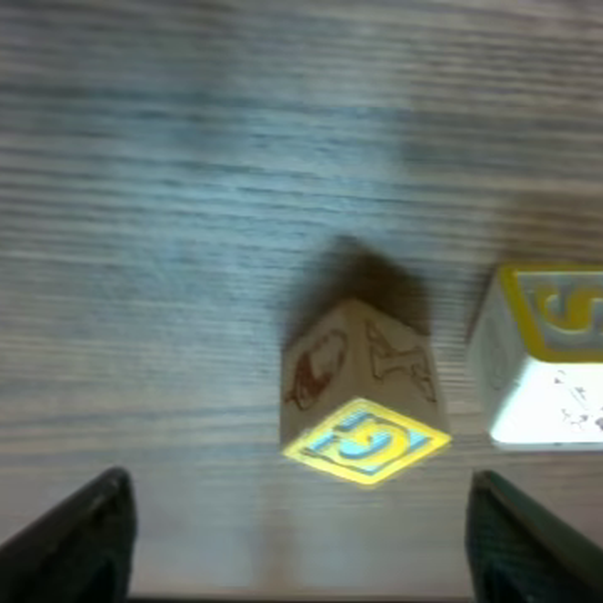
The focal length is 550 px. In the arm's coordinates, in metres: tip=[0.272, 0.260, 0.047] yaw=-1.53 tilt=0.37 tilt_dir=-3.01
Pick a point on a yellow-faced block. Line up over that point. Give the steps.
Yellow-faced block: at (364, 424)
Where the gripper would land: (291, 286)
Gap right in the image ≈ 0.015 m
Gap up in the image ≈ -0.013 m
Image right, in the arm's axes = (cos(yaw), sin(yaw)) = (cos(-1.53), sin(-1.53)) = (0.041, -0.999)
Image up, in the arm's axes = (-sin(yaw), cos(yaw)) = (0.999, 0.041)
Move = gap right × image right + gap up × image up = 0.015 × (0.041, -0.999) + (-0.013) × (0.999, 0.041) = (-0.012, -0.016) m
New position = tip + move = (0.272, 0.260) + (-0.012, -0.016) = (0.260, 0.244) m
Distance to move = √((-0.012)² + (-0.016)²) = 0.02000 m
Already lined up (within 0.02 m)? 0.02000 ≥ 0.02, so no
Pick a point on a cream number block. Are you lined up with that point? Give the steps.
Cream number block: at (568, 360)
Where the gripper would land: (291, 286)
Gap right in the image ≈ 0.055 m
Gap up in the image ≈ 0.007 m (as if seen from straight overhead; perspective puts the point's pixel below the landing spot)
Image right, in the arm's axes = (cos(yaw), sin(yaw)) = (cos(-1.53), sin(-1.53)) = (0.041, -0.999)
Image up, in the arm's axes = (-sin(yaw), cos(yaw)) = (0.999, 0.041)
Move = gap right × image right + gap up × image up = 0.055 × (0.041, -0.999) + 0.007 × (0.999, 0.041) = (0.009, -0.055) m
New position = tip + move = (0.272, 0.260) + (0.009, -0.055) = (0.281, 0.205) m
Distance to move = √(0.009² + (-0.055)²) = 0.056 m
Lined up (within 0.02 m)? 0.056 ≥ 0.02, so no
